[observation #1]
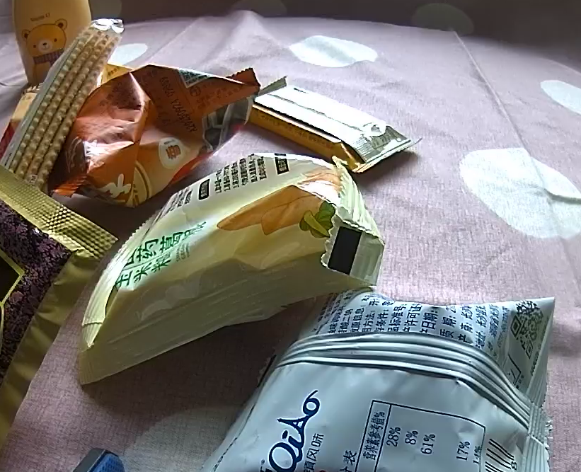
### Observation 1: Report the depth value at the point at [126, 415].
4 in

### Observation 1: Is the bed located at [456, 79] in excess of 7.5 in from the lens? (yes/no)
yes

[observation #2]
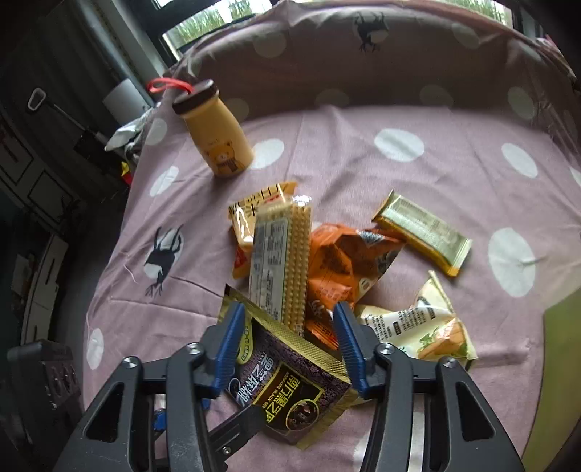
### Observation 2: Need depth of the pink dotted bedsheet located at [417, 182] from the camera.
8 in

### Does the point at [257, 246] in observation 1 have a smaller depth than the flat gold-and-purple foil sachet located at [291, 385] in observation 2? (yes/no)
yes

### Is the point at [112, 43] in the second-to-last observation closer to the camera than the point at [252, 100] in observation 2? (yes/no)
yes

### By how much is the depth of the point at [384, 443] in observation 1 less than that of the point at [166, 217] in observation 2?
9 in

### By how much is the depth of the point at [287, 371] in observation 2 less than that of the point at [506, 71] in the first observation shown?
7 in

